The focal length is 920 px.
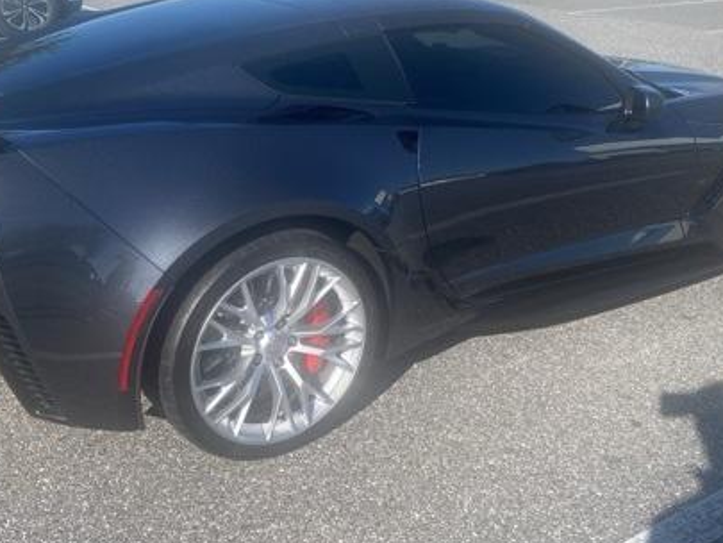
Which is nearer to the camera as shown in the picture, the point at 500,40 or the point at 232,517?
the point at 232,517

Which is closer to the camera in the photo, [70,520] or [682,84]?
[70,520]

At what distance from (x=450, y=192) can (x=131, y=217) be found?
1083 millimetres

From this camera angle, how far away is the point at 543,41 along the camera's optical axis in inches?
137

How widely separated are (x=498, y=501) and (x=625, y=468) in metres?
0.45

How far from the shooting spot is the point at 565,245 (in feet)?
11.3

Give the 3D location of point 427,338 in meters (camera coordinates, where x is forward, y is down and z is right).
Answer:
(3.18, 0.23, 0.23)

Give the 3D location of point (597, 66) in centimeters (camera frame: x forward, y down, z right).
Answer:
(357, -81, 93)

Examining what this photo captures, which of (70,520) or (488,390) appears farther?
(488,390)

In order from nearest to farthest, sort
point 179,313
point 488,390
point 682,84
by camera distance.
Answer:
point 179,313
point 488,390
point 682,84

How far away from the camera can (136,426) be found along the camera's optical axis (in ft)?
8.88

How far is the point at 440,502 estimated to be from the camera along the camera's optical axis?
2.73m

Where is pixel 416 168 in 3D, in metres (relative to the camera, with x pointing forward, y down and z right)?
(2.98, -0.33, 0.18)

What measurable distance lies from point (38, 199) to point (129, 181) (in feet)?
0.77

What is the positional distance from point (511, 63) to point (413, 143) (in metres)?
0.69

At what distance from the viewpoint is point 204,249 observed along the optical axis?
2560 millimetres

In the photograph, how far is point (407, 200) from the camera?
2949 mm

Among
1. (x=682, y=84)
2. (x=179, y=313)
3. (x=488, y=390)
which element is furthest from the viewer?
(x=682, y=84)

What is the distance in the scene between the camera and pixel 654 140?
3.63 meters

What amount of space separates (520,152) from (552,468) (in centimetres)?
110

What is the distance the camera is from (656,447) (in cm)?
300

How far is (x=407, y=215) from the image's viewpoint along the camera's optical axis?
2.96 m

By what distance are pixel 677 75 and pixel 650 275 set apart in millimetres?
1223
